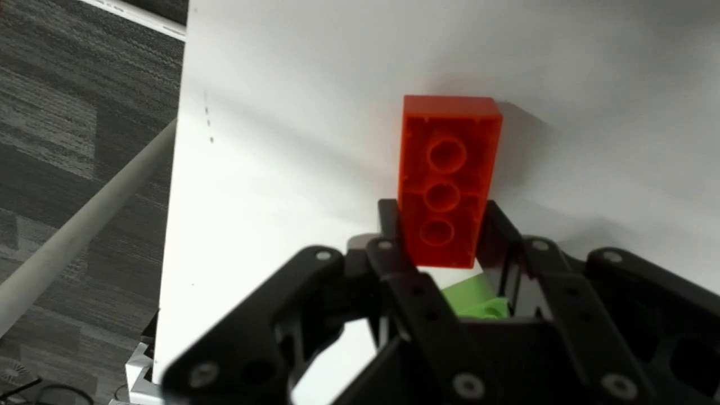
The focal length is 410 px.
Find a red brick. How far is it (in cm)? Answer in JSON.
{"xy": [447, 180], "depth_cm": 14.5}
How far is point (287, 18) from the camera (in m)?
0.16
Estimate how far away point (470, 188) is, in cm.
14.9
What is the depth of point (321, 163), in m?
0.19
